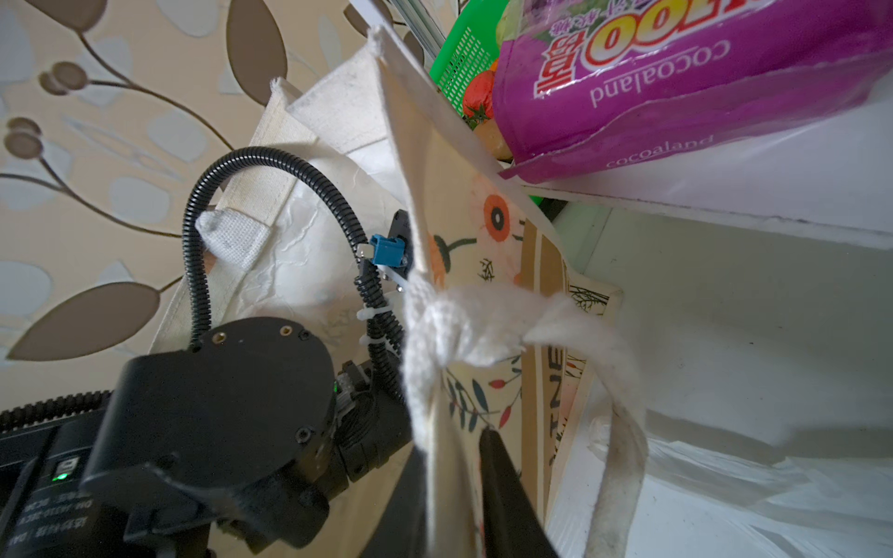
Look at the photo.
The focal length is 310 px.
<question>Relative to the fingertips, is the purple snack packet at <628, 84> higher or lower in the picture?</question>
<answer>higher</answer>
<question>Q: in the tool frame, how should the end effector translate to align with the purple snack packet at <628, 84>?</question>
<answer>67 mm to the right, then 93 mm up</answer>
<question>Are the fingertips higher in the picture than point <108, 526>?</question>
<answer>yes</answer>
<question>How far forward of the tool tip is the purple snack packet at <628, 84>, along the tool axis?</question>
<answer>~75 mm</answer>
